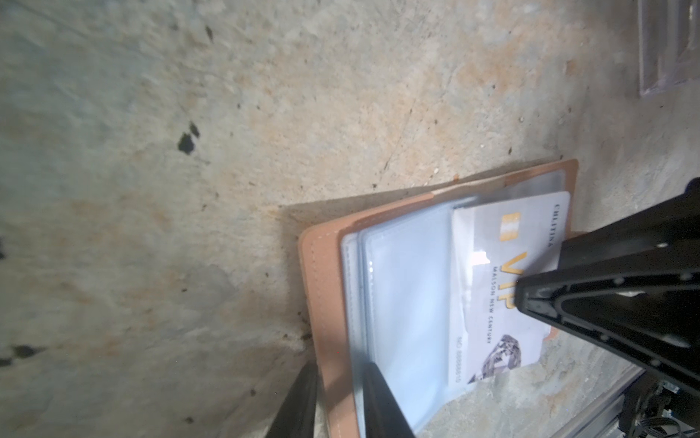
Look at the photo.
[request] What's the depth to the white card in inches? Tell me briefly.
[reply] The range from the camera to the white card is 5.1 inches.
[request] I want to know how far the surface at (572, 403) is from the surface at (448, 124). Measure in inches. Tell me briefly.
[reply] Straight-line distance, the surface at (572, 403) to the surface at (448, 124): 10.6 inches.
